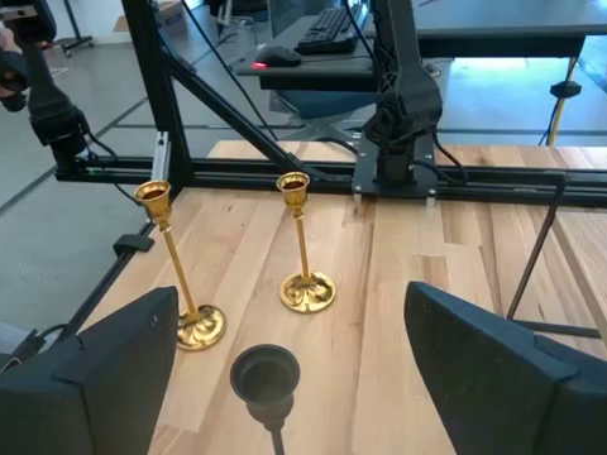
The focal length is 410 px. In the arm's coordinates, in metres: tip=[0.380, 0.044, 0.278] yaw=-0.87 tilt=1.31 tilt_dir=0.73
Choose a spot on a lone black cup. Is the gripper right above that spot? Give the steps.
Lone black cup: pixel (266, 374)
Going straight down, the gripper lands: below the image
Gap right in the image ≈ -0.016 m
Gap up in the image ≈ 0.043 m
Image right, in the arm's axes = (cos(yaw), sin(yaw)) = (cos(-0.87), sin(-0.87)) = (0.645, -0.764)
Image up, in the arm's axes = (-sin(yaw), cos(yaw)) = (0.764, 0.645)
Move = gap right × image right + gap up × image up = -0.016 × (0.645, -0.764) + 0.043 × (0.764, 0.645) = (0.023, 0.040) m
Goal = tip + move = (0.380, 0.044) + (0.023, 0.040) = (0.403, 0.084) m
Distance to move = √(0.023² + 0.040²) = 0.046 m
Lined up (within 0.02 m)? 0.046 ≥ 0.02, so no
